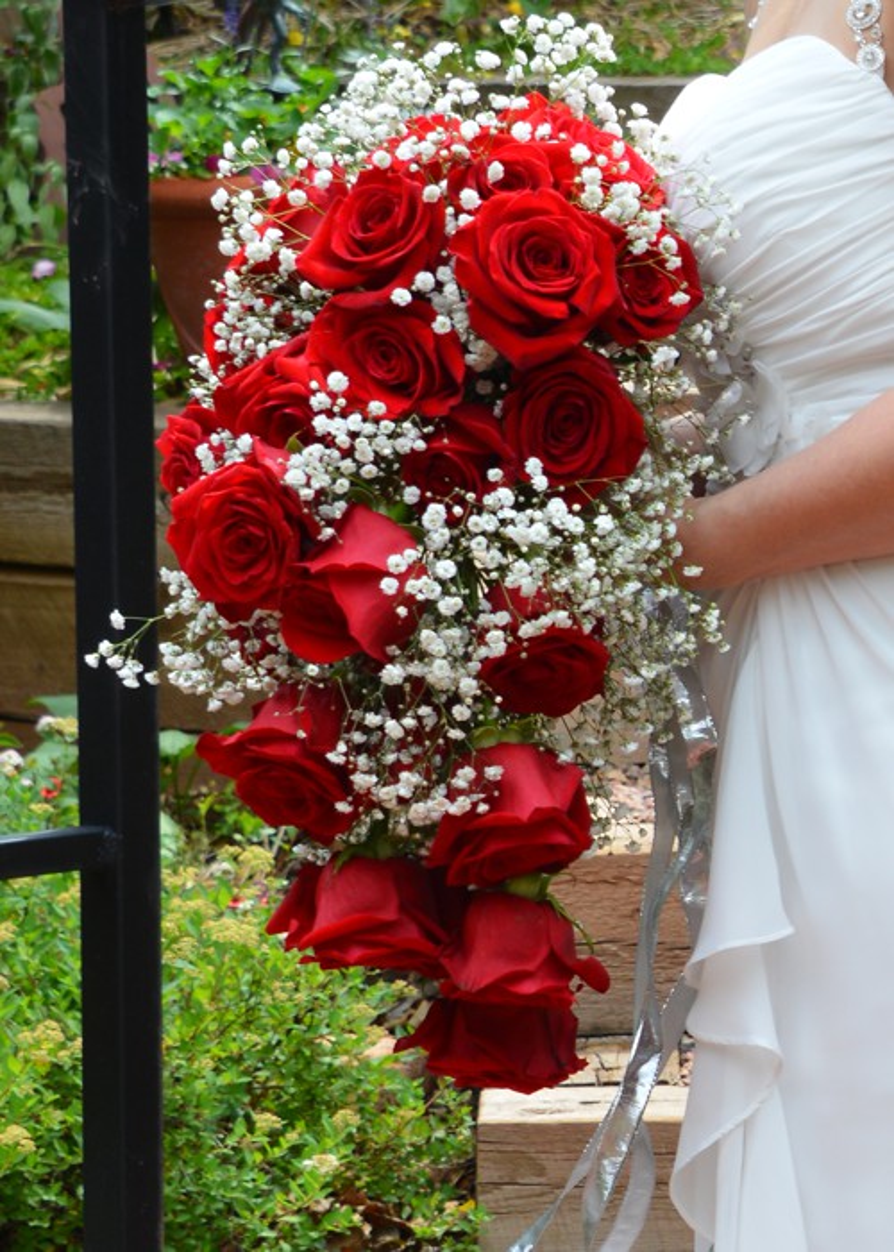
Of the silver ribbon near (653, 1022) and the terracotta pot near (186, 251), the one sitting further away is the terracotta pot.
The estimated distance from the terracotta pot near (186, 251) to the cascading bouquet near (442, 516) is 1.40 metres.
A ruler laid along the red rose near (367, 914) would read about 0.08 metres.
From one end to the other, the cascading bouquet near (442, 516) is roughly 0.49 metres.
